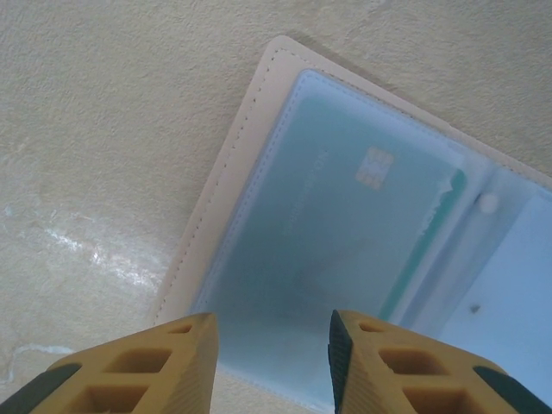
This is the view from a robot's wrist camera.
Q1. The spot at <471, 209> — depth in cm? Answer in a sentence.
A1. Looking through the camera, the spot at <471, 209> is about 10.6 centimetres away.

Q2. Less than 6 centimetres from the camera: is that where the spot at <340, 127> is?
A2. No

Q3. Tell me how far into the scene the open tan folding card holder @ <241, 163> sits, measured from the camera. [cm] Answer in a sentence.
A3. The distance between the lens and the open tan folding card holder @ <241, 163> is 10.7 centimetres.

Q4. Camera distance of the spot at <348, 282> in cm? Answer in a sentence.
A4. From the viewpoint of this photo, the spot at <348, 282> is 10.5 centimetres away.

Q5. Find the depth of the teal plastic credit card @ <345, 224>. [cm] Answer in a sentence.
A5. The teal plastic credit card @ <345, 224> lies at roughly 10.2 centimetres from the camera.

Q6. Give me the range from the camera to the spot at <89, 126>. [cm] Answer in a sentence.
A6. The distance from the camera to the spot at <89, 126> is 10.6 centimetres.

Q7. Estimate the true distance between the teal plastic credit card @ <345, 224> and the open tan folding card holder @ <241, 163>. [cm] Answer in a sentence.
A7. distance from the teal plastic credit card @ <345, 224> to the open tan folding card holder @ <241, 163> is roughly 3.7 centimetres

